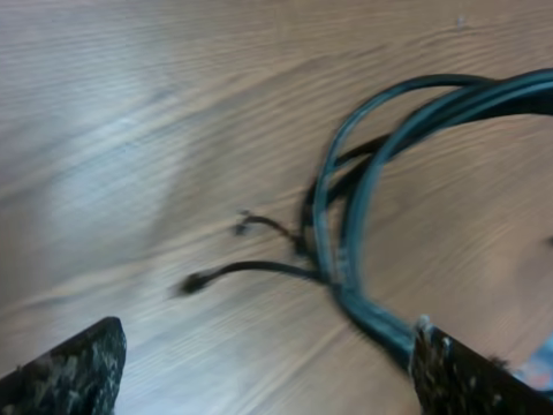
- Find which of the surface at 212,354 and the surface at 547,216 lies farther from the camera.
- the surface at 547,216
- Find which of the surface at 502,203 and the surface at 84,187 lies farther from the camera.
- the surface at 502,203
- Find which of the surface at 282,205 and the surface at 68,393 lies farther from the camera.
- the surface at 282,205
- Say whether the surface at 551,318 is located less than 50 cm from the camera that shot this.
- no
- How much is the distance from the surface at 551,318 to the surface at 84,187?
- 77.9 cm
